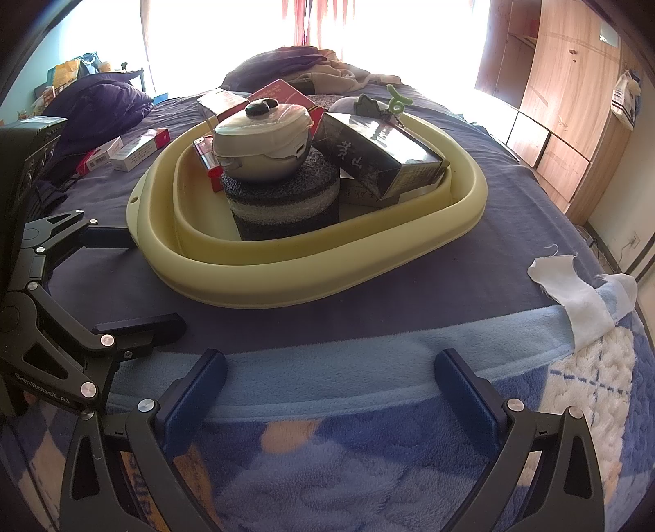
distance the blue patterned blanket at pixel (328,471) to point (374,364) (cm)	5.4
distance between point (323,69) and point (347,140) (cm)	42.4
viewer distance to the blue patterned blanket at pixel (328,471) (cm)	7.9
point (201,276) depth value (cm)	10.5
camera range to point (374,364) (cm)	11.2
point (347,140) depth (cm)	12.2
